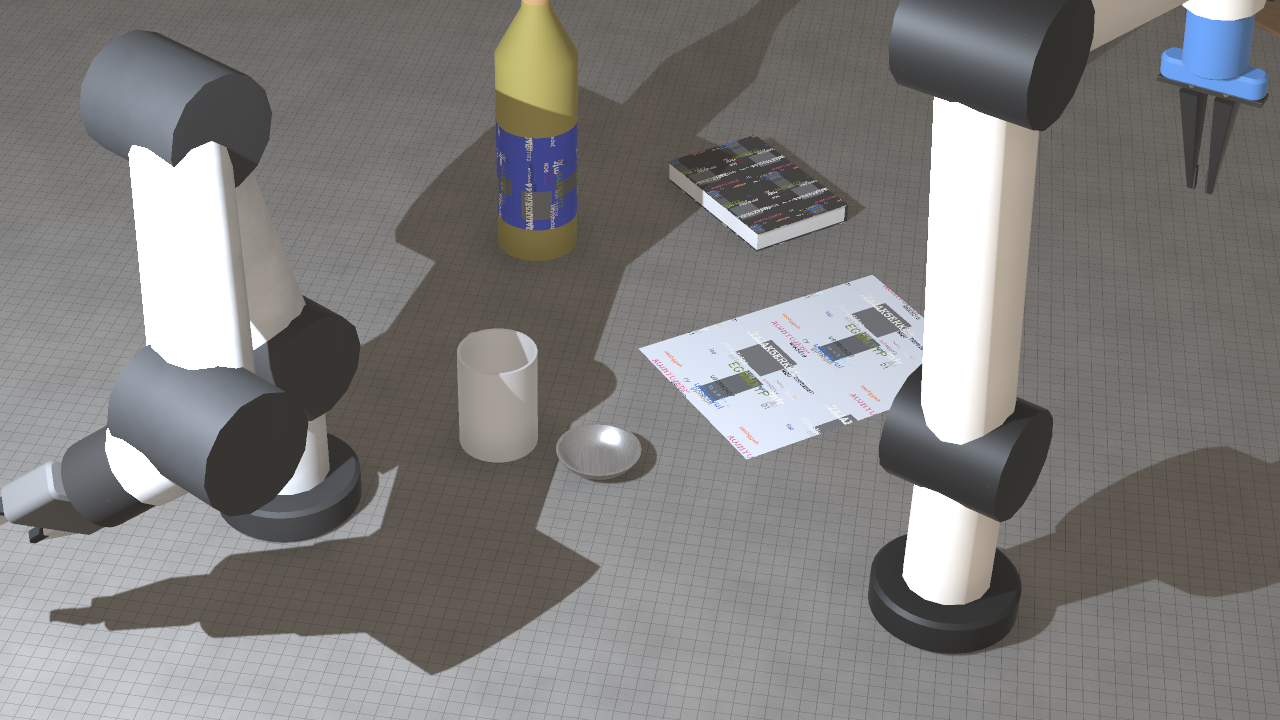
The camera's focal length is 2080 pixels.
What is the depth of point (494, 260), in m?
2.290
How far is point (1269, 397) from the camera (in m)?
2.117
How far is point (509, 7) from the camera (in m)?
2.795
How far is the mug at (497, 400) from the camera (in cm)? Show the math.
Physical size ≈ 12.9 cm
Endpoints: (495, 328), (500, 462)
Size in the image = √((500 − 495)² + (462 − 328)²) = 134 px
Depth = focal length × physical size / size in the image = 2080 × 12.9 / 134 = 200.2 cm
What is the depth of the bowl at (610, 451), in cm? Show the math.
Physical size ≈ 8.1 cm
Endpoints: (556, 451), (640, 451)
Size in the image = 640 − 556 = 84 px
Depth = focal length × physical size / size in the image = 2080 × 8.1 / 84 = 200.6 cm
